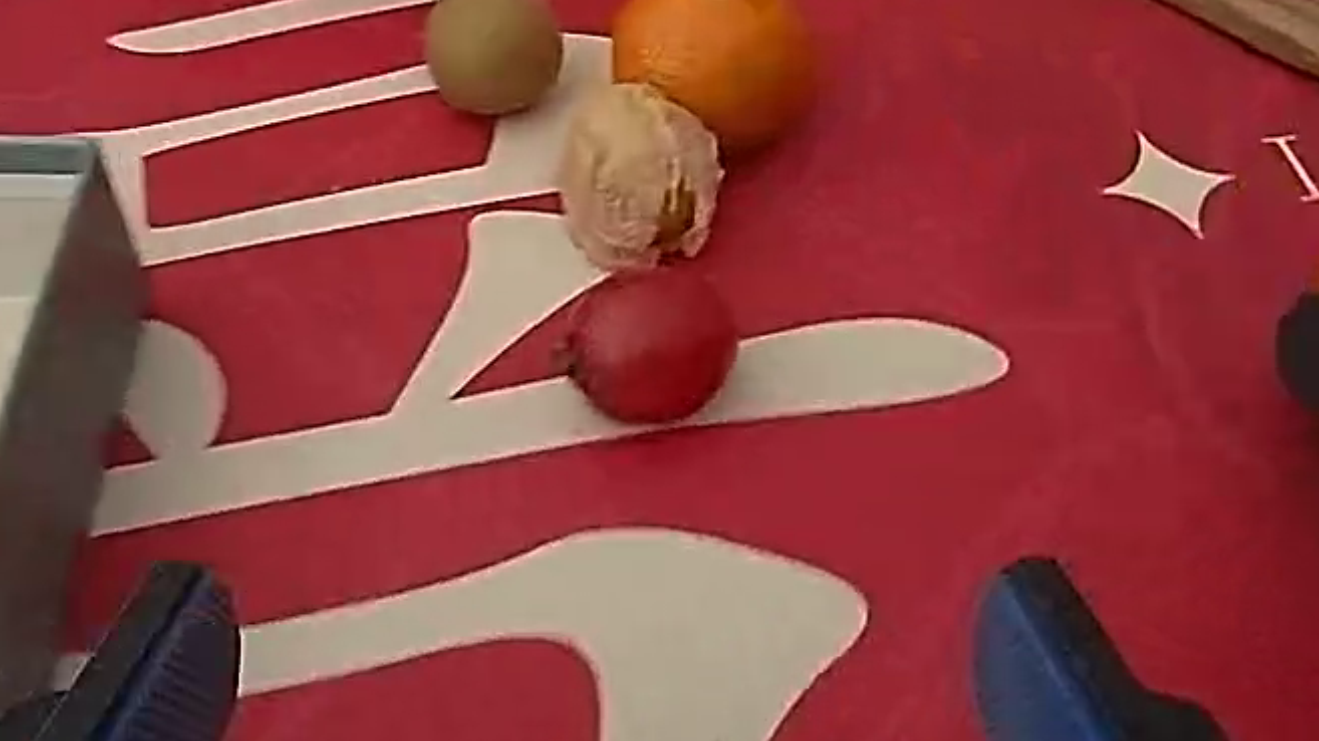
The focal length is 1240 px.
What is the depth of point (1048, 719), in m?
0.091
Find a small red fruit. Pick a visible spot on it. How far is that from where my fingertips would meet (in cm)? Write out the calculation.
Where the fingertips would meet: pixel (599, 584), depth ≈ 13.1 cm
Small red fruit: pixel (649, 344), depth ≈ 17.4 cm
Ahead = object depth − fingertip depth = 17.4 − 13.1 = 4.3 cm
Right of the fingertips ≈ 0.7 cm
Down from the fingertips ≈ -2.3 cm
Distance = √(ahead² + right² + down²) = √(4.3² + 0.7² + (-2.3)²) = 4.9 cm
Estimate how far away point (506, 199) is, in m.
0.217
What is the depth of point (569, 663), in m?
0.158
